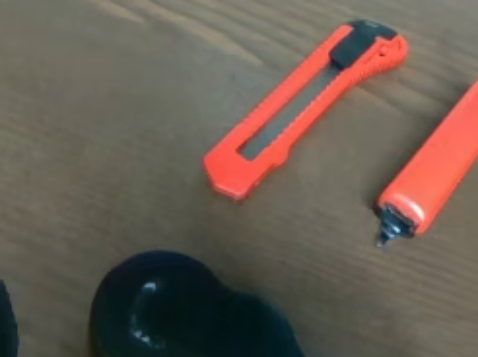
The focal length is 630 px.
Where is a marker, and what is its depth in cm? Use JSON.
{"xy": [451, 144], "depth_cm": 27.0}
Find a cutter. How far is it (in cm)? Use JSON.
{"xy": [302, 107], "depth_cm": 29.4}
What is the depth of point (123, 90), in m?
0.285
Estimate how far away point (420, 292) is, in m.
0.258
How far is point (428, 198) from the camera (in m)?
0.254
